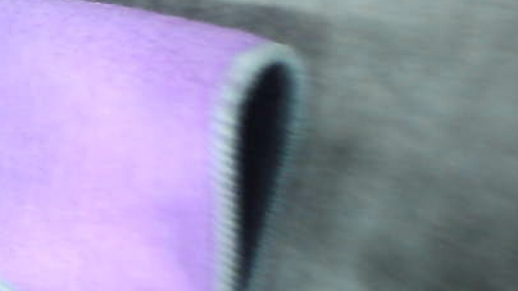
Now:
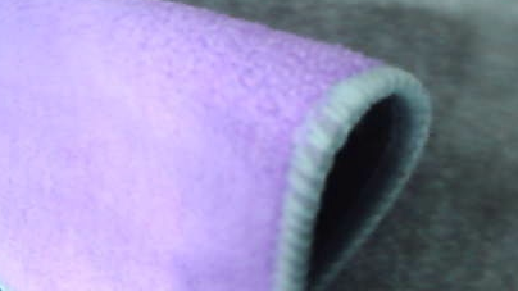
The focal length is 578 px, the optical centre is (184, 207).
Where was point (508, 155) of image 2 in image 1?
[351, 108]
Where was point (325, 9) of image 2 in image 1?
[224, 8]
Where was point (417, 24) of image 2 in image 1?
[288, 17]
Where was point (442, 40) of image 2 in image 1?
[305, 27]
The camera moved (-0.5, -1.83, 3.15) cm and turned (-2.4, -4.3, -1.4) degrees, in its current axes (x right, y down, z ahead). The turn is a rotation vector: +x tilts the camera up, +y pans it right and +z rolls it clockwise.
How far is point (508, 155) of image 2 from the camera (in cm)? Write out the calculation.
Match in image 1: (351, 108)
Lens distortion: small
With the camera's turn undone = (351, 108) rotated by (2.4, 4.3, 1.4) degrees = (403, 85)
Shift in x = 403 − 508 = -105 px
Pixels from centre = 403 − 184 = 219 px
Depth = (focal length × move right − pixels from centre × move ahead) / shift = (578 × (-0.5) − 219 × 3.15) / (-105) = (-289 − 689.85) / (-105) = -978.85 / (-105) = 9.3 cm
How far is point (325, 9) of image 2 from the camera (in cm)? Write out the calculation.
Match in image 1: (224, 8)
Lens distortion: small
With the camera's turn undone = (224, 8) rotated by (2.4, 4.3, 1.4) degrees = (274, -20)
Shift in x = 274 − 325 = -51 px
Pixels from centre = 274 − 184 = 90 px
Depth = (focal length × move right − pixels from centre × move ahead) / shift = (578 × (-0.5) − 90 × 3.15) / (-51) = (-289 − 283.5) / (-51) = -572.5 / (-51) = 11.2 cm
